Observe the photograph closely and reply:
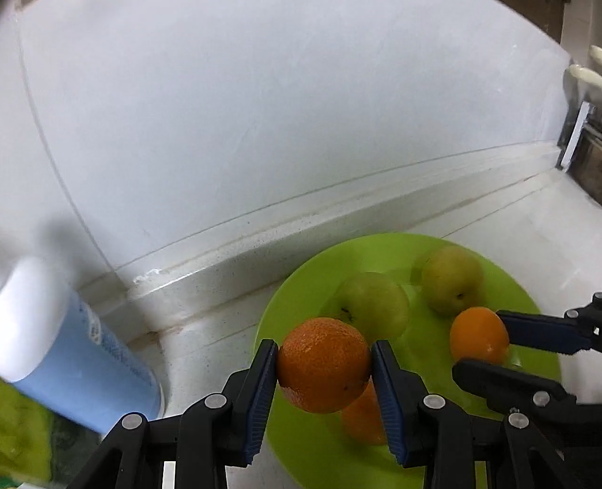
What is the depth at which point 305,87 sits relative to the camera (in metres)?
0.162

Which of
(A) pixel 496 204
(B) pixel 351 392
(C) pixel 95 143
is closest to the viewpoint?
(B) pixel 351 392

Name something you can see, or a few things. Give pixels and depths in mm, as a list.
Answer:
- green plate [327,481]: 112 mm

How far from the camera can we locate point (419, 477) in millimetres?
110

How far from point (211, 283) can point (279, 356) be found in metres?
0.115

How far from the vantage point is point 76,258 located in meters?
0.149

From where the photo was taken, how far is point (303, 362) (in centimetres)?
9.8

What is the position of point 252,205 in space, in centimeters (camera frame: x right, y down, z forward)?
(-3.4, -2.7, 20.1)

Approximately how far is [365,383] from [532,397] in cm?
6.8

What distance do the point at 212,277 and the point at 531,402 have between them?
0.662ft

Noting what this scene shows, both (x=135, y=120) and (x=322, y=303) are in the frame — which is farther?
(x=322, y=303)

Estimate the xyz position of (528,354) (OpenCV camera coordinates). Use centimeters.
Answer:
(16.5, 7.6, 15.1)

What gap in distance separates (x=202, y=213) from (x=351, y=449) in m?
0.171

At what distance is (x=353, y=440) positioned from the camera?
0.133 meters

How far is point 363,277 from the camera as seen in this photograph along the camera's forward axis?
0.170 metres

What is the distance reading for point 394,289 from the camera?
0.166 meters

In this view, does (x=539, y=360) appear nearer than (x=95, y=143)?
No

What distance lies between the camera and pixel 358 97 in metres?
0.182
